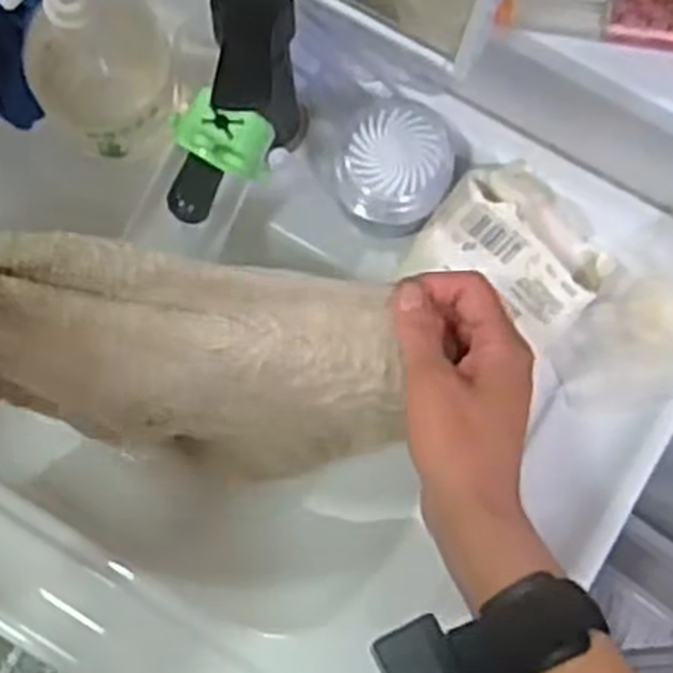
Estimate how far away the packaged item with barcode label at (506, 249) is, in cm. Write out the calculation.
Edges: (441, 202), (584, 310)
Actual size ≈ 10.2 cm
Size in pixels = √((584 - 441)² + (310 - 202)²) = 179 px
Focal length ≈ 1000 px
Distance = focal length · actual size / size in pixels = 1000 · 10.2 / 179 = 57.0 cm
